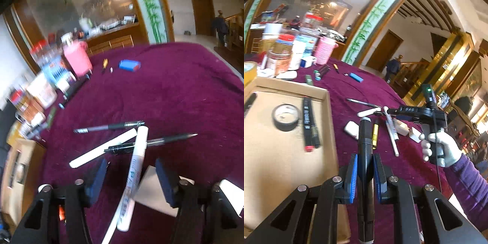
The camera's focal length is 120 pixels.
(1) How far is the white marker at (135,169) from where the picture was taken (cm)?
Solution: 13.1 cm
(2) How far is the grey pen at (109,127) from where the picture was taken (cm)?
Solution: 20.9 cm
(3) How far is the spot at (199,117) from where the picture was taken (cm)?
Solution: 16.8 cm
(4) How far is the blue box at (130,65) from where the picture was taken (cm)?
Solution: 32.6 cm
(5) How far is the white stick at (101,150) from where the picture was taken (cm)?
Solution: 18.2 cm
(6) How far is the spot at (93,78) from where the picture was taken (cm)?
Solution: 37.9 cm
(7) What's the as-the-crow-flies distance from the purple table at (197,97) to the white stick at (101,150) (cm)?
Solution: 21.0 cm
